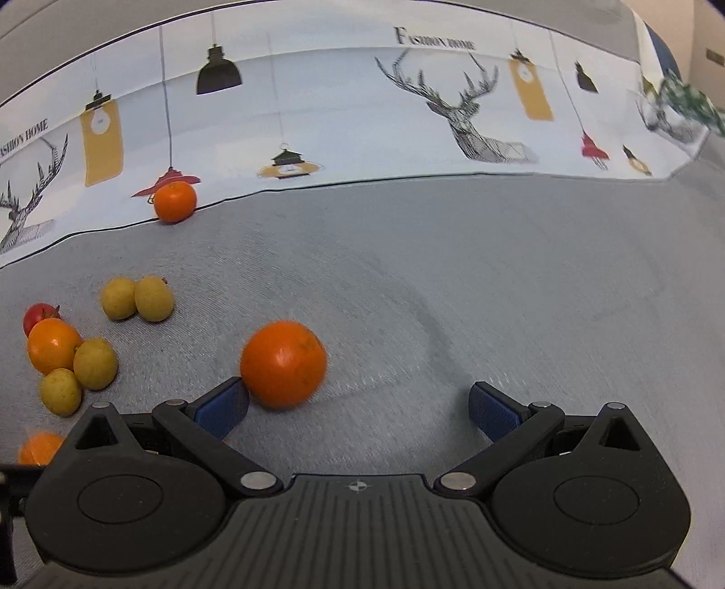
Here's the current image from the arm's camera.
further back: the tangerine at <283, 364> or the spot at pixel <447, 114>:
spot at pixel <447, 114>
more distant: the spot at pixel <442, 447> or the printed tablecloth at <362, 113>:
printed tablecloth at <362, 113>
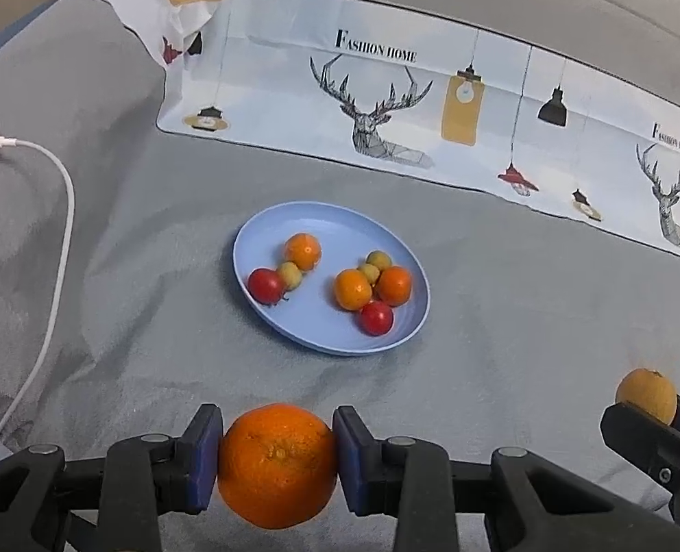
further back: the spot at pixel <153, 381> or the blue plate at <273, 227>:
blue plate at <273, 227>
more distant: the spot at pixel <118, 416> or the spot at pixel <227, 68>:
spot at pixel <227, 68>
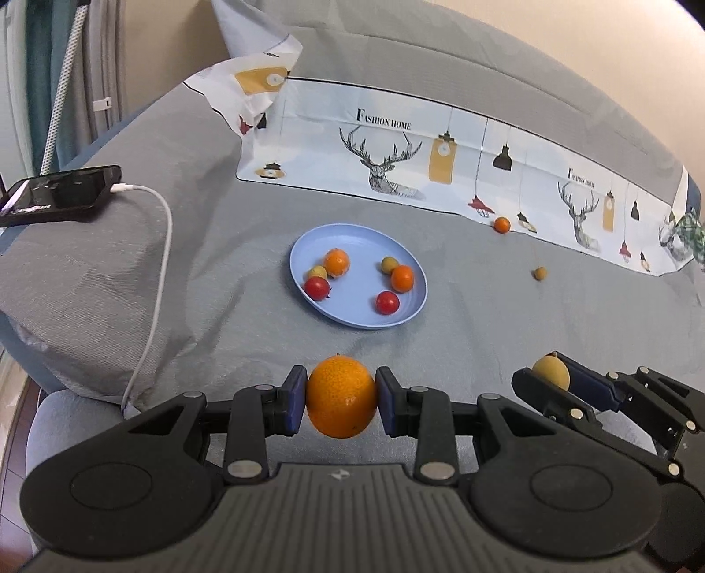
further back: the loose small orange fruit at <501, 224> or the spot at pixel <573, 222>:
spot at pixel <573, 222>
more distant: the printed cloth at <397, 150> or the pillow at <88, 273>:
printed cloth
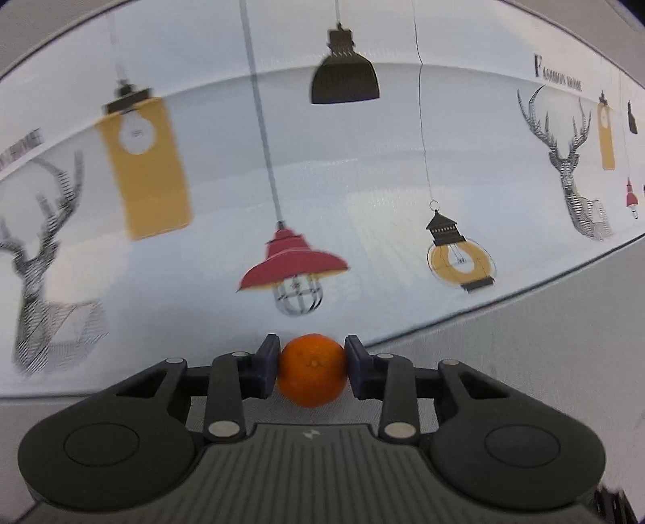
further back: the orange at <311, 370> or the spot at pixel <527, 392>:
spot at pixel <527, 392>
